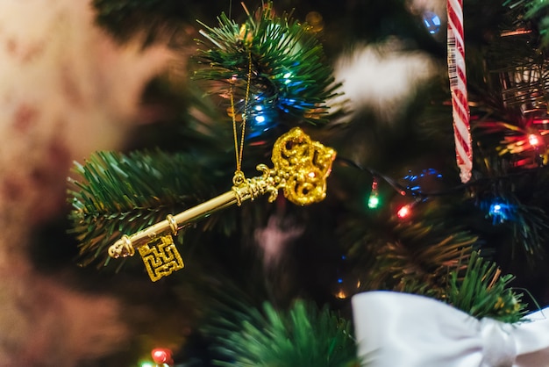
**Question:** Give the depth of the gold hanging string at (x=239, y=149) relative to the camera.
**Answer:** 419 mm.

**Question:** How far does point (x=156, y=234) lie from the point of view of this shot?
**Answer:** 370 mm.

**Question:** does the camera sit more than 1000 mm from the golden key ornament at (x=286, y=176)
(yes/no)
**Answer:** No.

**Question:** Would point (x=119, y=1) be more than 190 mm from the camera in this shot? (yes/no)
**Answer:** Yes.

**Question:** Next, the distance between the golden key ornament at (x=286, y=176) and the gold hanging string at (x=239, y=149).
**Answer:** 36 mm.

**Question:** Can you tell how far the key bow head at (x=302, y=167) is from the camera?
**Answer:** 403 mm.

